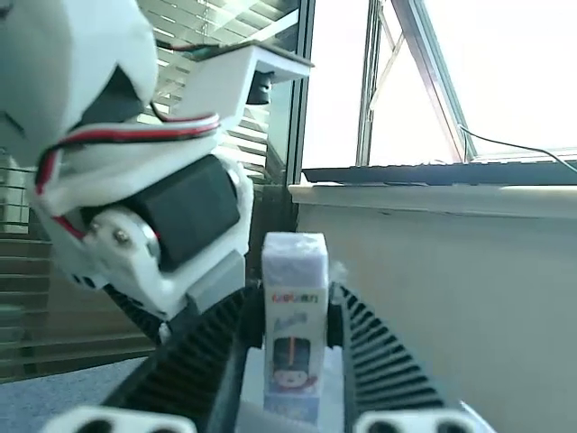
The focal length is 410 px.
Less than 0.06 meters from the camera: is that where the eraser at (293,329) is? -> no
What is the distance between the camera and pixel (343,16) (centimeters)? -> 92.0 centimeters
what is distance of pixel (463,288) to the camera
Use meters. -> 0.477 meters
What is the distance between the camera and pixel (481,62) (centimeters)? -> 84.6 centimeters
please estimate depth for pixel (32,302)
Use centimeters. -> 59.2 centimeters
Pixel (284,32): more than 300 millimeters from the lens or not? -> yes
